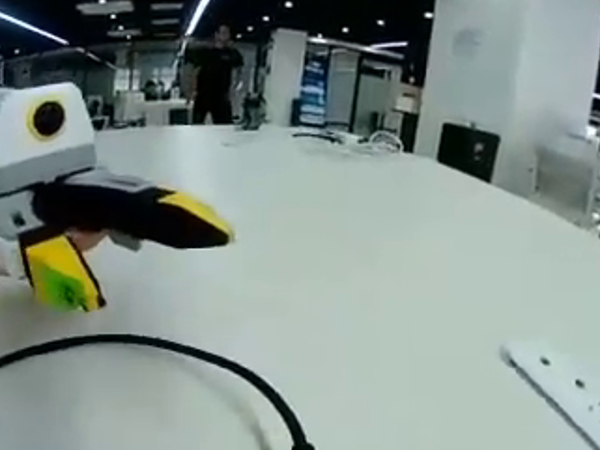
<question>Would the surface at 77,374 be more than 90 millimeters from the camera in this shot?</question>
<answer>Yep.</answer>
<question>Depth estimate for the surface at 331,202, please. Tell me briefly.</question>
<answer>From the lens, the surface at 331,202 is about 588 millimeters away.</answer>
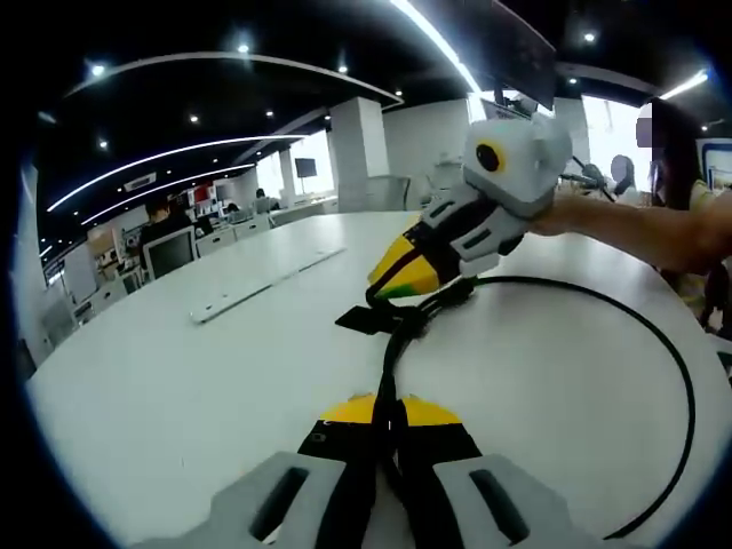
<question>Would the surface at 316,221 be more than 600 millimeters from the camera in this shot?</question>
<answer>Yep.</answer>
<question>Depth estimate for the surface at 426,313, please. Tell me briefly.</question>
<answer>From the lens, the surface at 426,313 is about 205 millimeters away.</answer>
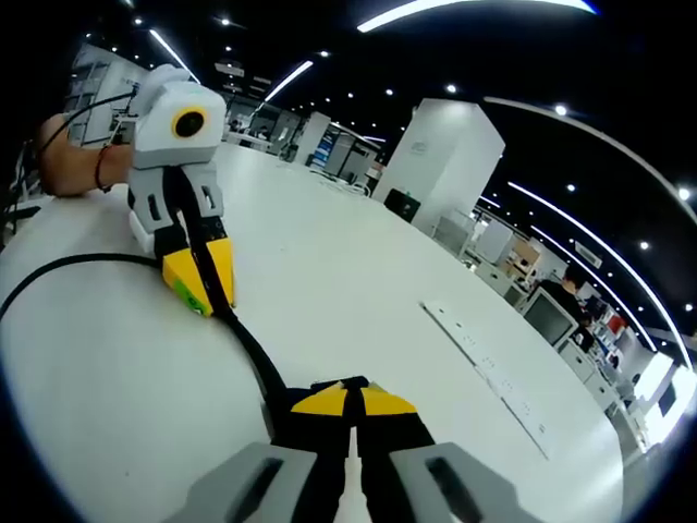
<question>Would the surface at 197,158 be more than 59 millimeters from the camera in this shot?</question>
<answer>Yep.</answer>
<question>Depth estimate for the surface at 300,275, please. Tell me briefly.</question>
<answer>From the lens, the surface at 300,275 is about 235 millimeters away.</answer>
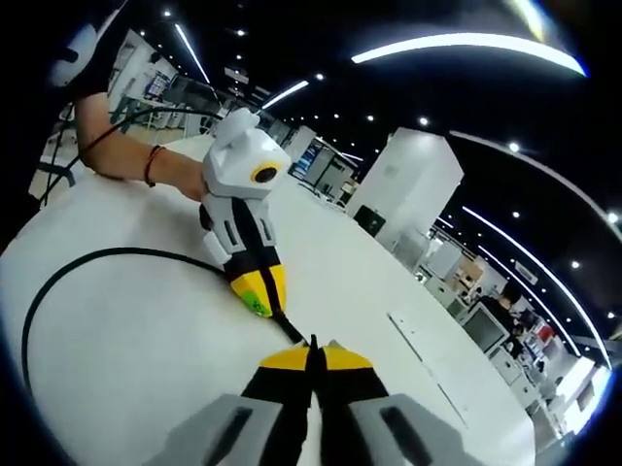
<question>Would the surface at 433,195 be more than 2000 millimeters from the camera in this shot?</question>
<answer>Yep.</answer>
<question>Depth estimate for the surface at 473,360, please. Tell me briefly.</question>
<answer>From the lens, the surface at 473,360 is about 406 millimeters away.</answer>
